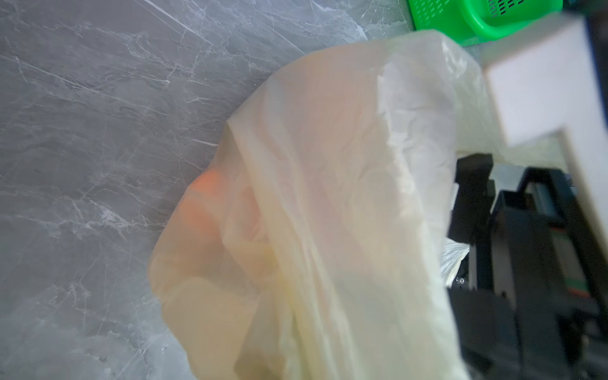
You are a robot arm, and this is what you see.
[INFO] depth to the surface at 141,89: 23.7 centimetres.
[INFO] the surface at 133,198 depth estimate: 23.0 centimetres.
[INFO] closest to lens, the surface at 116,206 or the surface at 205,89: The surface at 116,206.
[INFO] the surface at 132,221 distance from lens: 22.8 centimetres.
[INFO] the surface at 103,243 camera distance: 21.9 centimetres.
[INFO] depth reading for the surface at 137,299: 22.7 centimetres.
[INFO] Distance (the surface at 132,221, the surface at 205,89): 16.2 centimetres.
